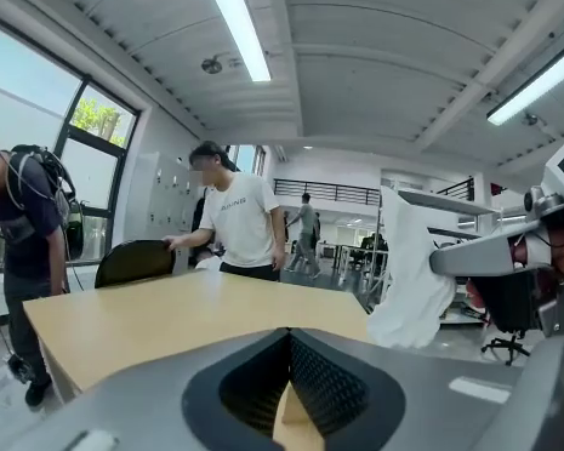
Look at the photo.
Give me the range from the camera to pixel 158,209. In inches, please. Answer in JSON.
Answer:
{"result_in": 76.4}
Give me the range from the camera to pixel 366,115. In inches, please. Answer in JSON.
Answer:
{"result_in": 85.8}
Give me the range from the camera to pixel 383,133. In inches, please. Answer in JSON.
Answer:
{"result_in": 97.7}
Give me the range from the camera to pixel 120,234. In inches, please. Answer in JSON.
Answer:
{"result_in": 74.3}
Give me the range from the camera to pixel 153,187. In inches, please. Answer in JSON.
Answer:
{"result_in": 72.2}
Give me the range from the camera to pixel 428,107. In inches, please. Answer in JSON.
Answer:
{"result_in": 65.3}
